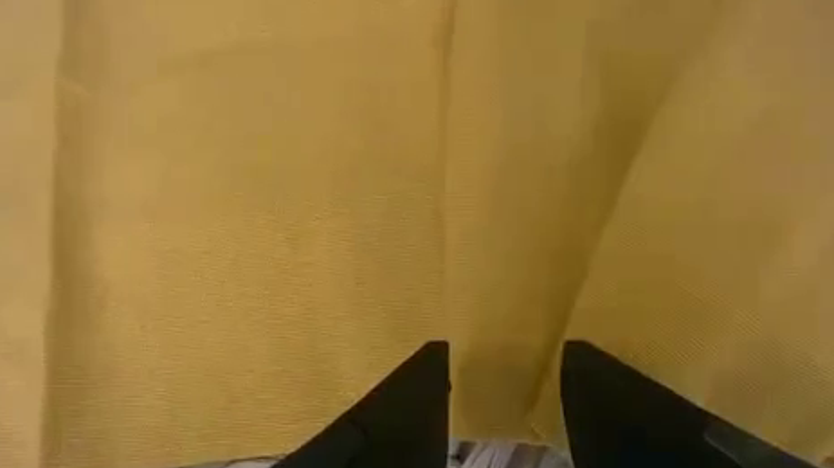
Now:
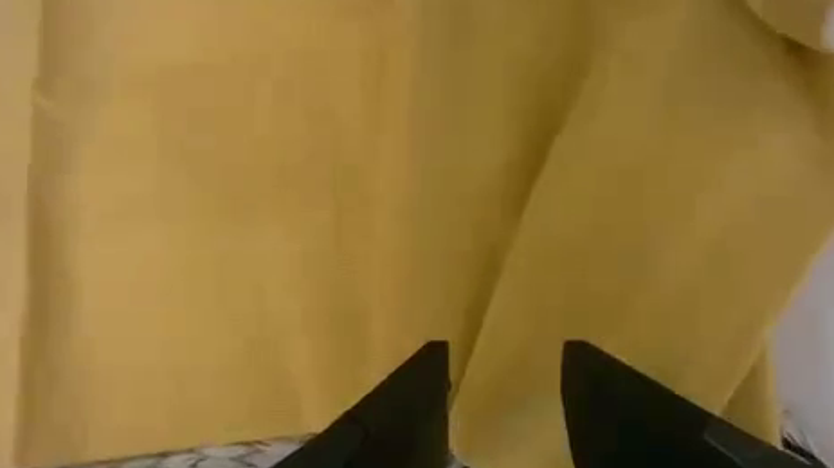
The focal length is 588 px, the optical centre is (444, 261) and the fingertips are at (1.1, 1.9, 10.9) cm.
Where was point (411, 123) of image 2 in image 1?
[478, 108]
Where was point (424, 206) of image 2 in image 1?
[493, 197]
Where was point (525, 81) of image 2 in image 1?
[603, 66]
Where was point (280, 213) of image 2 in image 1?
[329, 202]
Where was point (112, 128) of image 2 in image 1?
[142, 114]
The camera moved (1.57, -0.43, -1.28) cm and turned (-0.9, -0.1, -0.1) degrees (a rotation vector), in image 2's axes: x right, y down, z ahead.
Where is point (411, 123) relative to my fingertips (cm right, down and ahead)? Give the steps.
Same point in image 1: (478, 108)
Lens distortion: small
Corrected for the turn = (478, 108) rotated by (0.9, 0.1, 0.1) degrees = (479, 98)
Shift in x = 479 - 411 = 68 px
Pixels from centre = 479 - 444 = 35 px
Depth = (focal length * move right - pixels from centre * move ahead) / shift = (588 * 1.57 - 35 * (-1.28)) / 68 = (923.16 - (-44.8)) / 68 = 967.96 / 68 = 14.2 cm
Right of the camera = (x - centre x) * depth / focal length = (411 - 444) * 14.2 / 588 = -0.8 cm
Down from the camera = (y - centre y) * depth / focal length = (123 - 261) * 14.2 / 588 = -3.3 cm
From the fingertips = (right, down, depth) - fingertips = (-0.8, -3.3, 14.2) - (1.1, 1.9, 10.9) = (-1.9, -5.2, 3.3) cm
Between the fingers? no
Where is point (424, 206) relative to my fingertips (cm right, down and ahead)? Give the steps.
Same point in image 1: (493, 197)
Lens distortion: small
Corrected for the turn = (493, 197) rotated by (0.9, 0.1, 0.1) degrees = (494, 188)
Shift in x = 494 - 424 = 70 px
Pixels from centre = 494 - 444 = 50 px
Depth = (focal length * move right - pixels from centre * move ahead) / shift = (588 * 1.57 - 50 * (-1.28)) / 70 = (923.16 - (-64)) / 70 = 987.16 / 70 = 14.1 cm
Right of the camera = (x - centre x) * depth / focal length = (424 - 444) * 14.1 / 588 = -0.5 cm
Down from the camera = (y - centre y) * depth / focal length = (206 - 261) * 14.1 / 588 = -1.3 cm
From the fingertips = (right, down, depth) - fingertips = (-0.5, -1.3, 14.1) - (1.1, 1.9, 10.9) = (-1.6, -3.2, 3.2) cm
Between the fingers? no
